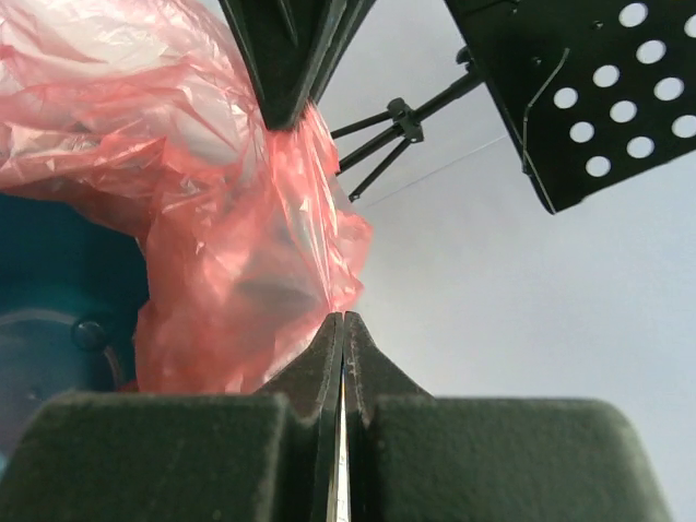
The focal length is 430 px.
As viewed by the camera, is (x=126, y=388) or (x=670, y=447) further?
(x=670, y=447)

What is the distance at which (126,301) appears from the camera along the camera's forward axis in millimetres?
457

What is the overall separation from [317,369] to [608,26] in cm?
53.4

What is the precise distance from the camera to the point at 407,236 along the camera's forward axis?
0.81 metres

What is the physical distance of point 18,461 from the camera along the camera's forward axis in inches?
1.24

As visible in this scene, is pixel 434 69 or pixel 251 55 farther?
pixel 434 69

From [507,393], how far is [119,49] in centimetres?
69.9

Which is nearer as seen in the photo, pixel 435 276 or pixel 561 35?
pixel 561 35

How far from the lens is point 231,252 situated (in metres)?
0.21

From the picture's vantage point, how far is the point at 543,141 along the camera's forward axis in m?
0.49

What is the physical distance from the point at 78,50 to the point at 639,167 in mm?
515

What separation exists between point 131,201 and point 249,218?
2.79 inches

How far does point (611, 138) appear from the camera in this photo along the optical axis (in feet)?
1.54

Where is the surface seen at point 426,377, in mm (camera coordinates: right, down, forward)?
(143, 212, 777)

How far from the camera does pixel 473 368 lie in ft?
2.40

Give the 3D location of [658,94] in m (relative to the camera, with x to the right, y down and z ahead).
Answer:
(0.324, -0.174, 0.446)

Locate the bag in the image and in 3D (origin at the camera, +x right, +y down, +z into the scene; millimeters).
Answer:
(248, 239), at (-47, -10, 203)

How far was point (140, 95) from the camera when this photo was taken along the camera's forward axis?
19.7cm
